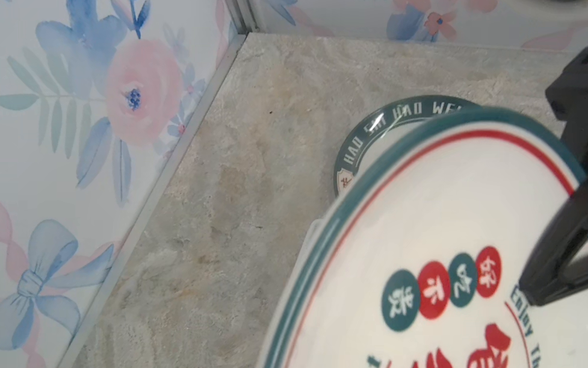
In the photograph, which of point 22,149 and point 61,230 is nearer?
point 22,149

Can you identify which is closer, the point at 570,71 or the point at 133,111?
the point at 570,71

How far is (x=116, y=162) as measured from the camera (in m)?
0.53

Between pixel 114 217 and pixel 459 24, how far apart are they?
54.5cm

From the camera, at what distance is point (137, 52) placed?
1.805ft

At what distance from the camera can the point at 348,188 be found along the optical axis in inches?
3.88

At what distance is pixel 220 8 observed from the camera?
69.6 cm

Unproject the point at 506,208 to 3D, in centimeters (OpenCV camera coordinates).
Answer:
(7.7, 0.9, 15.1)

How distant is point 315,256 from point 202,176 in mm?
494

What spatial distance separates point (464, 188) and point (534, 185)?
0.04m

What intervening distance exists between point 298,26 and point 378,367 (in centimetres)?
68.5

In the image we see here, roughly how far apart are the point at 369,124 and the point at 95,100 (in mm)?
334

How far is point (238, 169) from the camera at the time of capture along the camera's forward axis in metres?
0.56

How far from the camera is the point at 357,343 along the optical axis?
0.338ft

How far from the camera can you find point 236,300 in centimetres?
45.5

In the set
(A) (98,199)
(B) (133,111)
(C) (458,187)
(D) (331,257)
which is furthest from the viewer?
(B) (133,111)

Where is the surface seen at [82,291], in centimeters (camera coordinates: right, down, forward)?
(-27.5, 13.2, 50.4)

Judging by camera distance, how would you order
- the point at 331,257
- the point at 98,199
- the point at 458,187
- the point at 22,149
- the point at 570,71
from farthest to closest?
the point at 98,199, the point at 22,149, the point at 570,71, the point at 458,187, the point at 331,257

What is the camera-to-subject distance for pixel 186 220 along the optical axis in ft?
1.74

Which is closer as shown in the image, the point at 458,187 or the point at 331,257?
the point at 331,257

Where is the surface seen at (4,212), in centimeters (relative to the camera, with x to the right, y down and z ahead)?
(-30.1, 3.0, 41.0)

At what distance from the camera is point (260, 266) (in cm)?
47.1

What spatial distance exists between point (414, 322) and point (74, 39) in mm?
481
